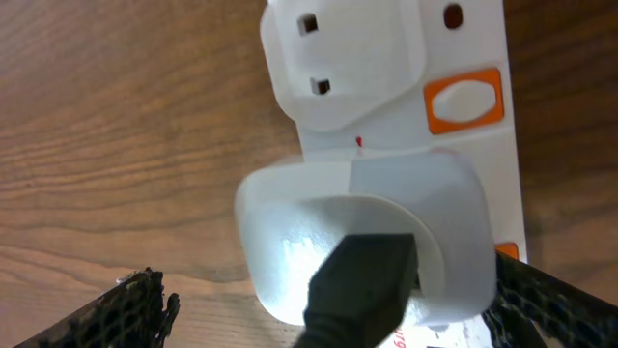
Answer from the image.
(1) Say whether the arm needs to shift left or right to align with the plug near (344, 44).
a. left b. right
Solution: b
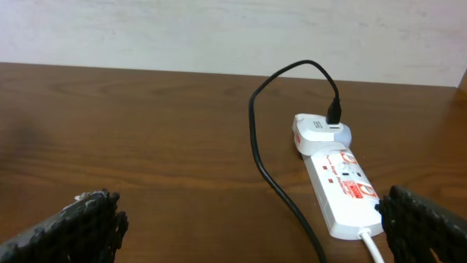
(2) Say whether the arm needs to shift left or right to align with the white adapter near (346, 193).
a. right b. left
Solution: a
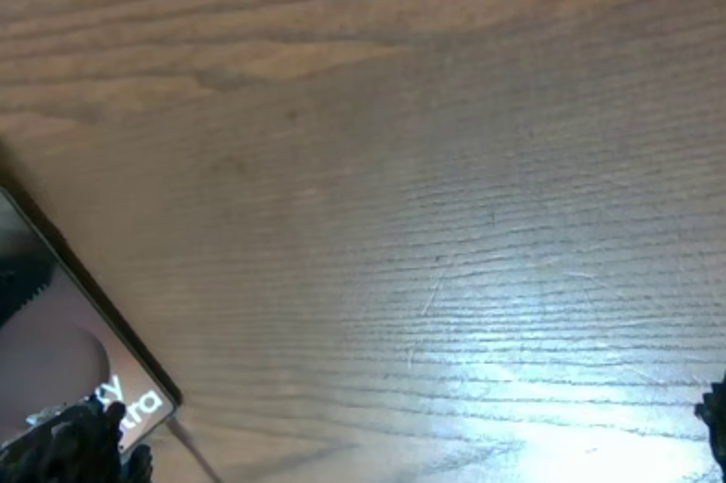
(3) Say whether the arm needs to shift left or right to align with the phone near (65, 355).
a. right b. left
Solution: b
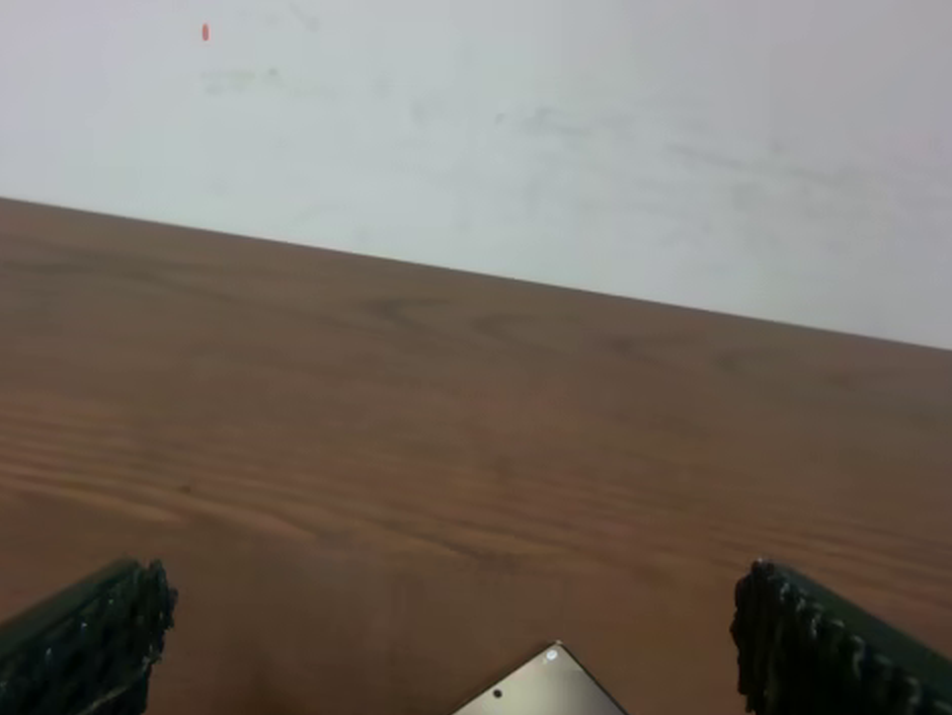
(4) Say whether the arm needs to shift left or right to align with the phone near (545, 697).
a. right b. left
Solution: a
